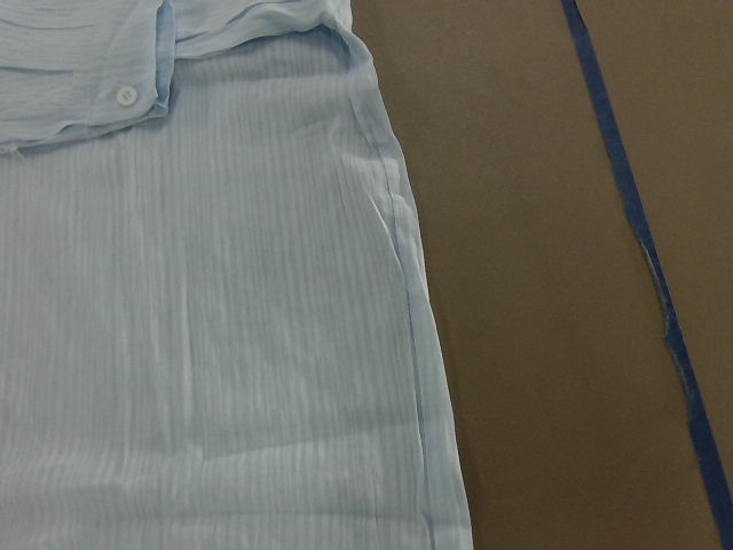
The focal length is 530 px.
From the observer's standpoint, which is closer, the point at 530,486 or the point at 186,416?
the point at 530,486

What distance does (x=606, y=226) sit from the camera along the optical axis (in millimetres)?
274

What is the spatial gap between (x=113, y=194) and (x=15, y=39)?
0.469 ft

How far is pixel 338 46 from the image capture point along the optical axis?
0.31 m

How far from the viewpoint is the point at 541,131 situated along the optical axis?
293mm

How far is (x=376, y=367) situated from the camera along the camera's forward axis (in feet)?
0.87

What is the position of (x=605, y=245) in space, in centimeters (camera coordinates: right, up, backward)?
(12.2, 1.4, -27.2)

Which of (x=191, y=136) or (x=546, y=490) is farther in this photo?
(x=191, y=136)

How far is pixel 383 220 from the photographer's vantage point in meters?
0.29

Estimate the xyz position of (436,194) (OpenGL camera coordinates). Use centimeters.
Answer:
(3.8, 4.3, -29.0)

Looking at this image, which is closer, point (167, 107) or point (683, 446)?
point (683, 446)

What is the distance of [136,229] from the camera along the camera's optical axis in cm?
30.2

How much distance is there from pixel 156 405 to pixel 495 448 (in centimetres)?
17.2

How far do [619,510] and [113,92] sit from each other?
0.36 m

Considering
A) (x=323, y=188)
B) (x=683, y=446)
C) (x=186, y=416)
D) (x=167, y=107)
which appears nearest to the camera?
(x=683, y=446)

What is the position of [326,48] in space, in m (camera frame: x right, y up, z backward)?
(-0.024, 0.134, -0.315)

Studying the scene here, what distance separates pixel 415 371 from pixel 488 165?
119 mm

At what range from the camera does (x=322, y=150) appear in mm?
303

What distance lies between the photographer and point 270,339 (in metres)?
0.28

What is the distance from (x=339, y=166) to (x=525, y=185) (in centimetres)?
10.2

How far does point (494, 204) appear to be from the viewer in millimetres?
284

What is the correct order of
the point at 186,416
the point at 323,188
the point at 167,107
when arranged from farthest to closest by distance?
the point at 167,107 > the point at 323,188 > the point at 186,416

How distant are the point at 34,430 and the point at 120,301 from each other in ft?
0.26
